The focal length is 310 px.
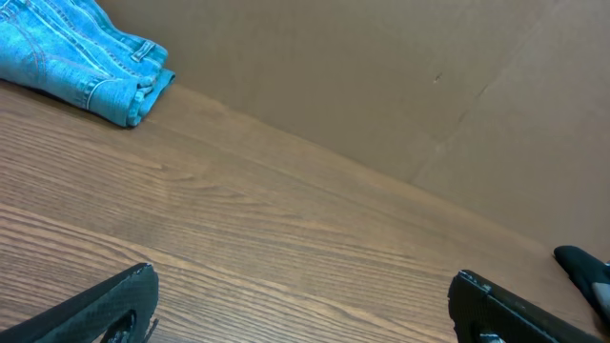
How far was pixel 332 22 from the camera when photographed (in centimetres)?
51.6

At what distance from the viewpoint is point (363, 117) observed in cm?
60.8

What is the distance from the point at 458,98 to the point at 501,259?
325 mm

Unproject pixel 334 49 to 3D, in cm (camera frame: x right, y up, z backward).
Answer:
(4.9, 21.5, -53.9)

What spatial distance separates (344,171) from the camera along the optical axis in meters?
0.590

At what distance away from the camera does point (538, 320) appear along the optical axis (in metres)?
0.063

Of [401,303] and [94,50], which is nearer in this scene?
[401,303]

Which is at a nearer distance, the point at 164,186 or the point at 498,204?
the point at 164,186

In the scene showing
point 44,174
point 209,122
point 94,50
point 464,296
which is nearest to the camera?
point 464,296

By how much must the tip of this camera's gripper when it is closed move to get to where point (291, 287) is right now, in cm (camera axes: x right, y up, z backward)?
(-1.4, -8.2, -21.5)

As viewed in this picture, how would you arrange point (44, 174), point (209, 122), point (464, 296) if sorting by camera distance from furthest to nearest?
point (209, 122)
point (44, 174)
point (464, 296)

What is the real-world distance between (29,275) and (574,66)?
0.820 metres

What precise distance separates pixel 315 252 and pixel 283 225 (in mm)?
52

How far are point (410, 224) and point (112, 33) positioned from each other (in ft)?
1.862

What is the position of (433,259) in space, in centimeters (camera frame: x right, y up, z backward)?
(19.8, -13.6, -48.1)

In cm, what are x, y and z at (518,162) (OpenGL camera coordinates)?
(46.8, 2.2, -67.5)

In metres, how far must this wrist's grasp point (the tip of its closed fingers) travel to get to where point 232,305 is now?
0.199

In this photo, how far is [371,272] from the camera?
38.7 cm

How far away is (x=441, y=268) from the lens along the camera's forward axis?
1.549 ft

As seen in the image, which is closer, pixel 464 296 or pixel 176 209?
pixel 464 296

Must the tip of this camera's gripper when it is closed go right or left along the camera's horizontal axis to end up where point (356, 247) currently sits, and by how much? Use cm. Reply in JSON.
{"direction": "right", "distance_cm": 6.9}

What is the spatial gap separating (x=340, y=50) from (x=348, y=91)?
77 mm

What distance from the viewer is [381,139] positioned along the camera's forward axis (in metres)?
0.635

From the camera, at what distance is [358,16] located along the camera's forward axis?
51.2 centimetres

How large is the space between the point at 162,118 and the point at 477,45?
541 millimetres

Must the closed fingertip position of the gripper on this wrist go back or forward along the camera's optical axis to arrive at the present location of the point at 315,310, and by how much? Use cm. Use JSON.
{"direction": "forward", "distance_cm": 20.7}

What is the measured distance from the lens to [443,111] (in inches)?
23.93
